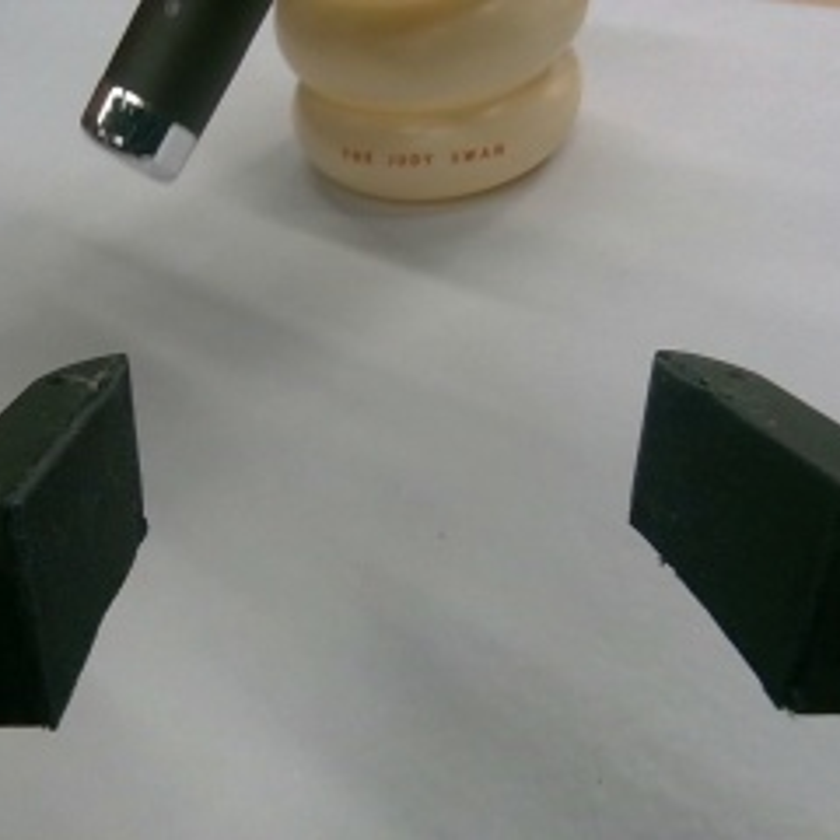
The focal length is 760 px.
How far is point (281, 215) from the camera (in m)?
0.271
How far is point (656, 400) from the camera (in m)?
0.100
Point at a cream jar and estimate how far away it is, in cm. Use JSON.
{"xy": [442, 78], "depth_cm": 22.5}
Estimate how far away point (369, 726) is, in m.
0.146
